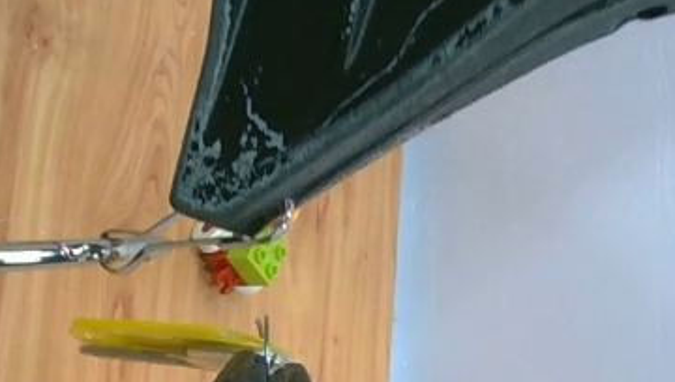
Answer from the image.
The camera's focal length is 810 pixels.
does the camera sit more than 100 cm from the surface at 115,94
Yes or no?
no
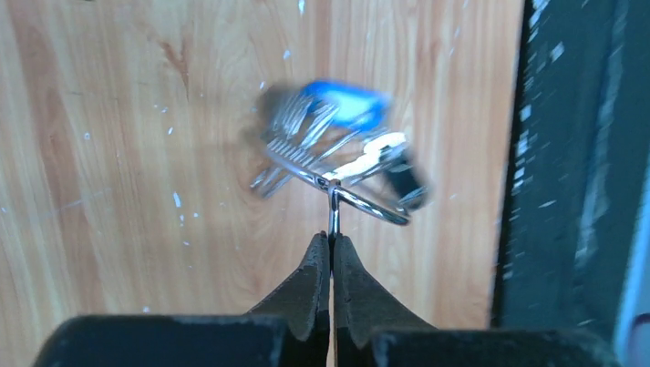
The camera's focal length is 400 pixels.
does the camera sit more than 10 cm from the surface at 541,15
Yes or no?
yes
